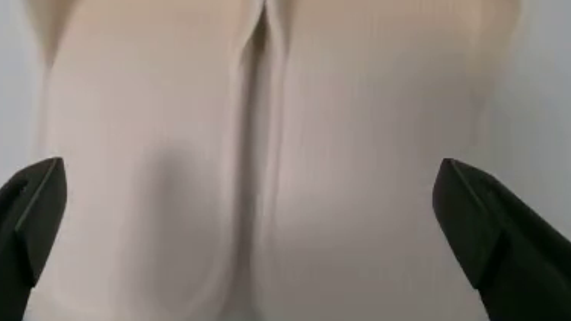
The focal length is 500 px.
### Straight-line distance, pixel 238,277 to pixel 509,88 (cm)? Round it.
15 cm

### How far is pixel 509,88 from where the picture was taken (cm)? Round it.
23 cm

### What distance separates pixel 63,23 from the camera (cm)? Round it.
21 cm

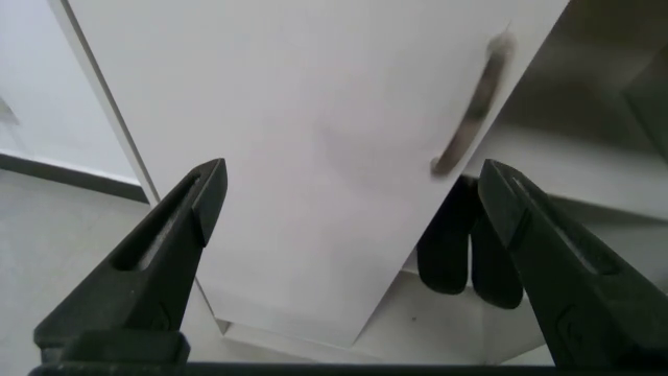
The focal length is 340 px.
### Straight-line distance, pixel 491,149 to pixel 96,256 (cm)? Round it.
77 cm

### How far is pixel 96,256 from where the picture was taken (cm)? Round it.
70 cm

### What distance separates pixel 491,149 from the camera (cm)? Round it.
34 cm

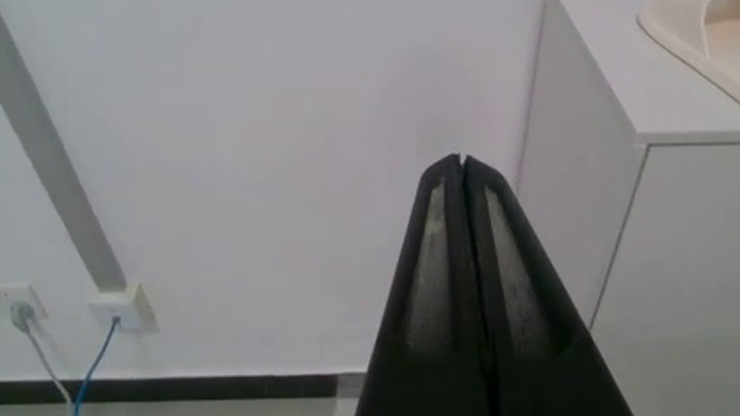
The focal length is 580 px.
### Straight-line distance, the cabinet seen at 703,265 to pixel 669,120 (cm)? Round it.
13 cm

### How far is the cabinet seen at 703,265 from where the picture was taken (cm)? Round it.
39 cm

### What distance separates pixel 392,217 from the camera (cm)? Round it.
68 cm

